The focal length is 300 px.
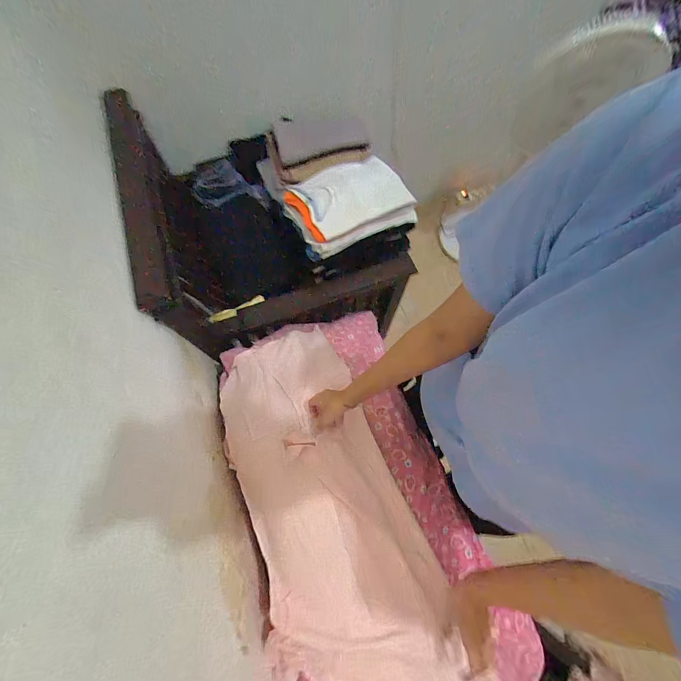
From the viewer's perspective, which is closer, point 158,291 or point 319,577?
point 319,577

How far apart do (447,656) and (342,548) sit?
0.780ft

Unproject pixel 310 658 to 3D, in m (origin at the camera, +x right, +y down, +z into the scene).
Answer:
(-0.055, 0.574, 0.545)

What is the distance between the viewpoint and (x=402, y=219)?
83.5cm

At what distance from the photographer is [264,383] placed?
0.742 meters

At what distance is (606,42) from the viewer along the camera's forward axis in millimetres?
650

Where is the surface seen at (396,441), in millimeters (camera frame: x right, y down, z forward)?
(125, 225, 671)

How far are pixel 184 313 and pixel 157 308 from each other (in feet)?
0.217

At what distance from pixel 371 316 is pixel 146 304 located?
0.623 metres

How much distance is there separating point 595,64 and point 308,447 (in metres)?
1.075

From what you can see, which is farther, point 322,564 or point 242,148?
point 242,148

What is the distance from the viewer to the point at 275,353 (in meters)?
0.815

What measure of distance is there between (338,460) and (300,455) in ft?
0.255

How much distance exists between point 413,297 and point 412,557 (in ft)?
2.521

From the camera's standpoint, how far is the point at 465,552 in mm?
595

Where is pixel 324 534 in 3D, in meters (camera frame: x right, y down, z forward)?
(-0.030, 0.379, 0.589)

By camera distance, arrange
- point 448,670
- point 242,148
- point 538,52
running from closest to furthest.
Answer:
point 448,670
point 538,52
point 242,148

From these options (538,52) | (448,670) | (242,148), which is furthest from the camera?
(242,148)

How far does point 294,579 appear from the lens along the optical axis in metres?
0.591

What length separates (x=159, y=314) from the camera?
0.835 meters

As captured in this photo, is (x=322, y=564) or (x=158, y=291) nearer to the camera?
(x=322, y=564)

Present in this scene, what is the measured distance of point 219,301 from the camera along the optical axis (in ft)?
2.850

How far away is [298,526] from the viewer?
0.604 m
